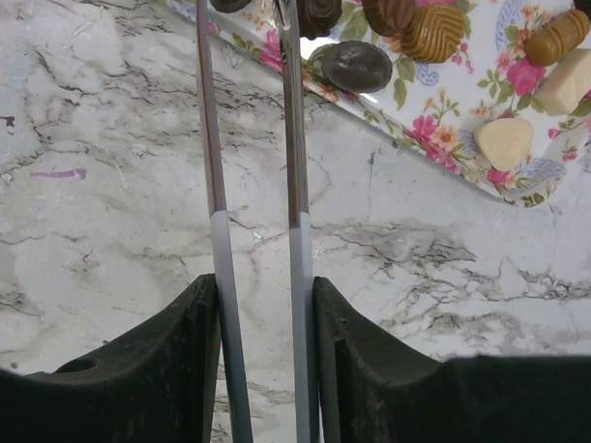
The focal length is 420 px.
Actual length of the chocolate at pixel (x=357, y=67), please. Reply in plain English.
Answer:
Best guess, 0.036 m.
